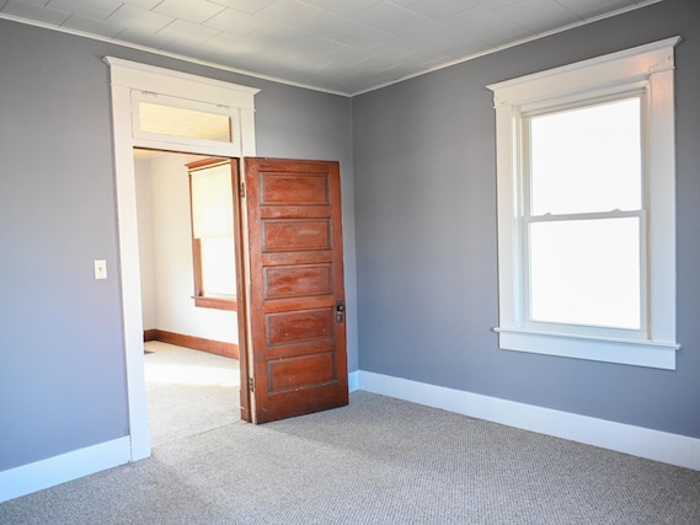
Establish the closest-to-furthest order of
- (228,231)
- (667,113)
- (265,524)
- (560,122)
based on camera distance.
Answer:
1. (265,524)
2. (667,113)
3. (560,122)
4. (228,231)

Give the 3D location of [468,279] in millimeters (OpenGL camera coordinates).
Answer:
(917, -134, -4037)

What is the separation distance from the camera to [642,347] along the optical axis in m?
3.18

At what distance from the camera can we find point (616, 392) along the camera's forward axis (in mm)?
3313

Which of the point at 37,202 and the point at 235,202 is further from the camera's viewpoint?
the point at 235,202

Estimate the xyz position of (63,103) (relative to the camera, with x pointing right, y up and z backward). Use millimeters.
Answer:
(-1741, 964, -3130)

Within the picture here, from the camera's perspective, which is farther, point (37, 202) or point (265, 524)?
point (37, 202)

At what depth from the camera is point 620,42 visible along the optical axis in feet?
10.5

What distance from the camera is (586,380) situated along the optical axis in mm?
3451

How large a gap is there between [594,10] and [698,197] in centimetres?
127

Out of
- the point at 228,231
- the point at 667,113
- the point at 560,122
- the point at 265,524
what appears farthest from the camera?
the point at 228,231

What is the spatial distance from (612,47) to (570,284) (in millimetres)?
1532

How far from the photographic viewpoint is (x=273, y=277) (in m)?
4.10

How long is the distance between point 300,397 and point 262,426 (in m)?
0.38

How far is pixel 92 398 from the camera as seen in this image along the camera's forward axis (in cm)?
324

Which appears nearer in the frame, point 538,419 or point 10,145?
point 10,145

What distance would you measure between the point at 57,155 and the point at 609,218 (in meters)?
3.47

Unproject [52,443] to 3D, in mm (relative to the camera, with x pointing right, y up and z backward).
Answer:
(-1782, -1082, -3082)

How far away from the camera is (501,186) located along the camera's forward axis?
3784 millimetres

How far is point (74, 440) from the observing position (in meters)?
3.17

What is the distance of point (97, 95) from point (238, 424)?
255 centimetres

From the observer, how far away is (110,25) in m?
3.10

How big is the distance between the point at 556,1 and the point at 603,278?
5.67 ft
